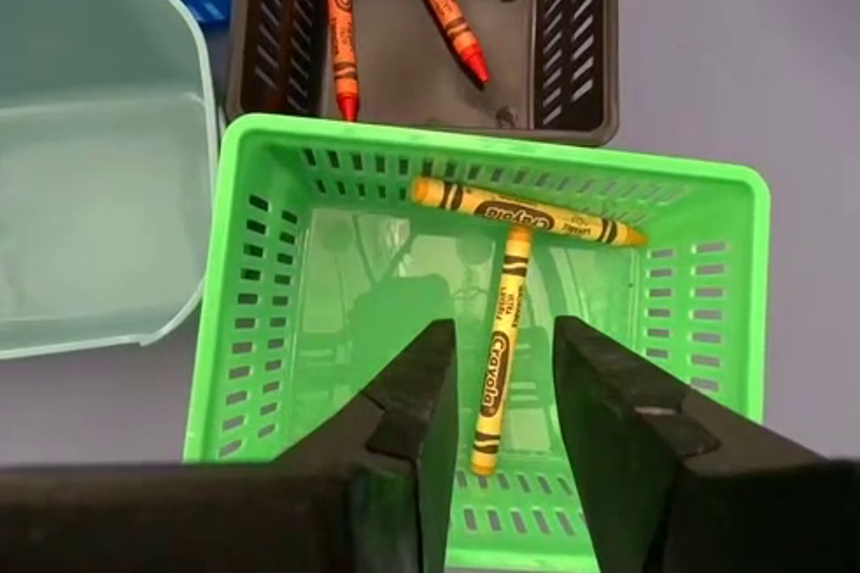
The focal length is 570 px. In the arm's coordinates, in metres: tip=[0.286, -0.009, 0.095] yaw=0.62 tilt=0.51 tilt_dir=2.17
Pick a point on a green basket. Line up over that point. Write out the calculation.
Green basket: pixel (342, 265)
Going straight down, the gripper lands at: (474, 347)
Gap right in the image ≈ -0.047 m
Gap up in the image ≈ 0.029 m
Image right, in the arm's axes = (cos(yaw), sin(yaw)) = (cos(0.62), sin(0.62)) = (0.814, 0.581)
Image up, in the arm's axes = (-sin(yaw), cos(yaw)) = (-0.581, 0.814)
Move = gap right × image right + gap up × image up = -0.047 × (0.814, 0.581) + 0.029 × (-0.581, 0.814) = (-0.055, -0.004) m
Goal = tip + move = (0.286, -0.009) + (-0.055, -0.004) = (0.231, -0.013) m
Distance to move = √((-0.055)² + (-0.004)²) = 0.055 m
Already lined up (within 0.02 m)? 0.055 ≥ 0.02, so no
